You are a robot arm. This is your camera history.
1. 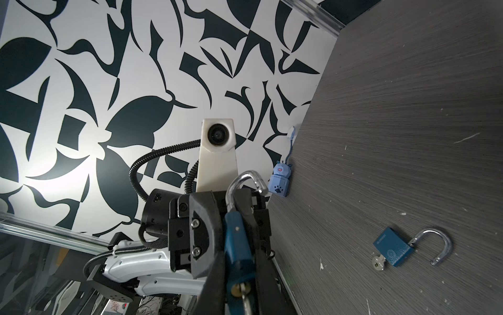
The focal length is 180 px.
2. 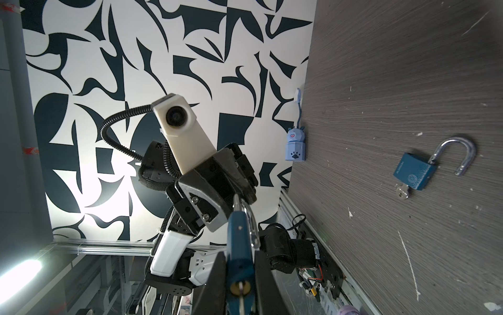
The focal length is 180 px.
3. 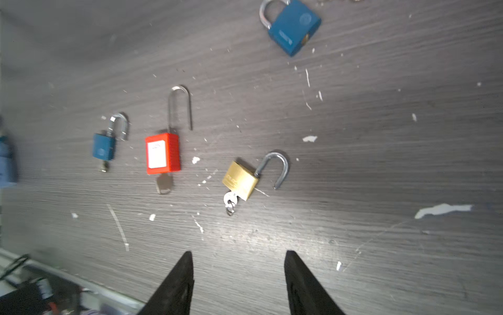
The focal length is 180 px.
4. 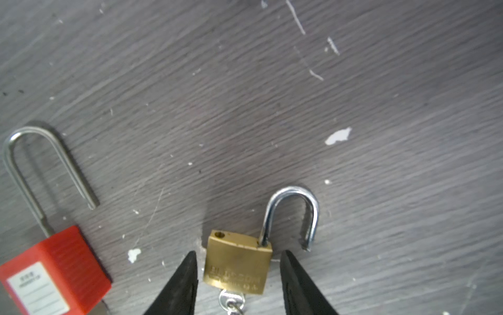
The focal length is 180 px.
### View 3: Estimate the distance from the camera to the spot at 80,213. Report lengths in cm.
31.5

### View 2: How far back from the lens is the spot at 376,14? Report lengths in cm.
32.7

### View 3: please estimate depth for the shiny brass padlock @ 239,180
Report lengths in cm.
19.2

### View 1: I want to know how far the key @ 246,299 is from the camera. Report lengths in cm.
7.5

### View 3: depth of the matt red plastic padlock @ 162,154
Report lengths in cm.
21.8

